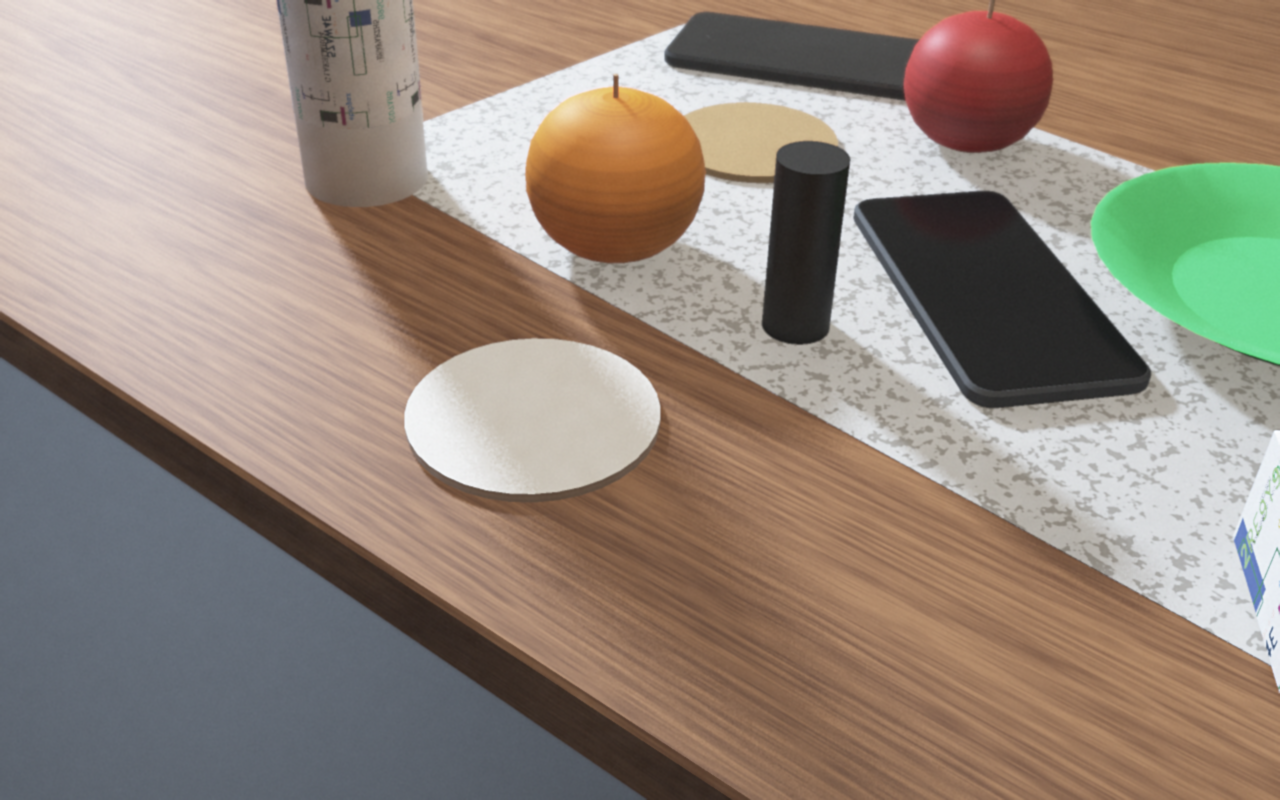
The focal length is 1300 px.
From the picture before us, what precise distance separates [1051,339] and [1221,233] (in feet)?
0.456

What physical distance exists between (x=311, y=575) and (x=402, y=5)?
2.889ft

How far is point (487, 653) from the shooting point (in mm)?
408

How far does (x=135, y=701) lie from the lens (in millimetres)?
1213

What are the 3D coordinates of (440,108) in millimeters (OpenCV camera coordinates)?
(-108, -158, 708)

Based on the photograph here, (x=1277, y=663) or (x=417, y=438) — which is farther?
(x=417, y=438)

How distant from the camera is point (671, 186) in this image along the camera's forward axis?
539mm

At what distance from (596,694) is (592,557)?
0.058 m

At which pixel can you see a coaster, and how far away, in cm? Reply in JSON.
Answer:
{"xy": [751, 137], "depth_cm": 67.5}

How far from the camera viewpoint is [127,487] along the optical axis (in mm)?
1454

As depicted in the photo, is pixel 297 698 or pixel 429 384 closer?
pixel 429 384

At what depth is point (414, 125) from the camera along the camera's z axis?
61.3cm

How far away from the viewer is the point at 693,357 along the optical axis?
523 mm

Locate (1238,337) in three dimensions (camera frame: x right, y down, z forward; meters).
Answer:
(0.245, -0.026, 0.533)

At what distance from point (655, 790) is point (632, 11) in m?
0.575

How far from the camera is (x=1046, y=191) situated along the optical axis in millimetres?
641

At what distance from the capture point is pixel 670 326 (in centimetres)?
54.0

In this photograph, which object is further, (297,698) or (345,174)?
(297,698)
